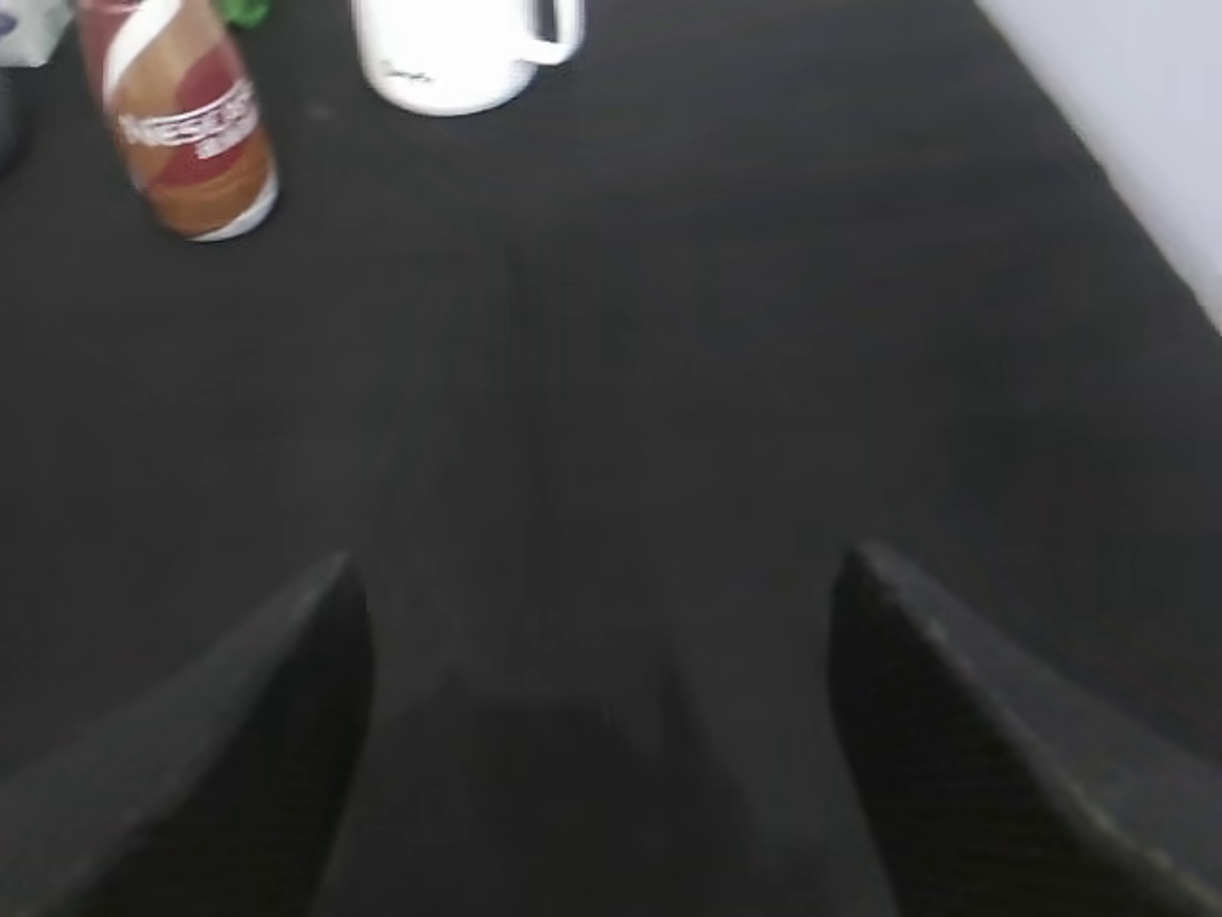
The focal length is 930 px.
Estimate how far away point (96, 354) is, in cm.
36.0
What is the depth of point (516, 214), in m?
0.403
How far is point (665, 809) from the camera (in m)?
0.258
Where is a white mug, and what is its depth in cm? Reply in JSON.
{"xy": [434, 56], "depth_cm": 41.4}
